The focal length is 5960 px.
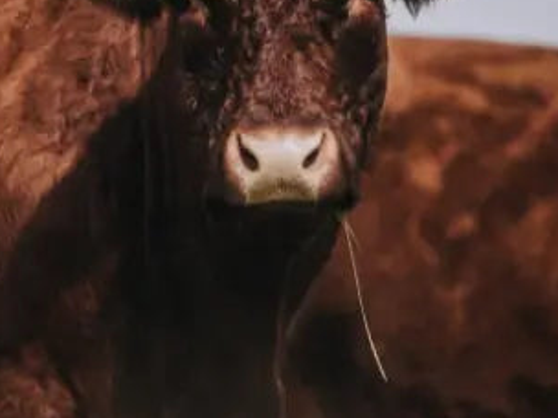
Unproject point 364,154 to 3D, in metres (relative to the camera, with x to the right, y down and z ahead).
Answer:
(0.22, -0.14, 15.33)

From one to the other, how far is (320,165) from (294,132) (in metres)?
0.10

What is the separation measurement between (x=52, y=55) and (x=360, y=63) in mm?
1407

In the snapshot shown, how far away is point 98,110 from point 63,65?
0.61ft

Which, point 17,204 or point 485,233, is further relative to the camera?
point 485,233

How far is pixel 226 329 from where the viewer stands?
16.0m

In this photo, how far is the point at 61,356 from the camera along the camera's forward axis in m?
15.8

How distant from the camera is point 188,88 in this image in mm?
15404

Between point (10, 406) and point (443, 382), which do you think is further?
point (443, 382)

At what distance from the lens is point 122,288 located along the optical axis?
15.9m

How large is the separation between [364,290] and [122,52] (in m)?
5.20

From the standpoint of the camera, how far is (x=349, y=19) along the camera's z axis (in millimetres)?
15277

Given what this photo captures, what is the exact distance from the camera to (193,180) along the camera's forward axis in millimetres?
15719

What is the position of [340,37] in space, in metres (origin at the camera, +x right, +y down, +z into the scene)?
(0.16, -0.44, 15.18)

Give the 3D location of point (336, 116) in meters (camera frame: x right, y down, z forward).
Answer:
(0.14, -0.23, 14.83)

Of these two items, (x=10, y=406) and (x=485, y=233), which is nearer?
(x=10, y=406)

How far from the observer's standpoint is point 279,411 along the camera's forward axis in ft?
53.6

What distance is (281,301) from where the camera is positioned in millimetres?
16034

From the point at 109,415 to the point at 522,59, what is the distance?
7.06 m

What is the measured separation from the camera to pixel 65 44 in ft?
54.0

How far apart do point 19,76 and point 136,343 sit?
930 mm
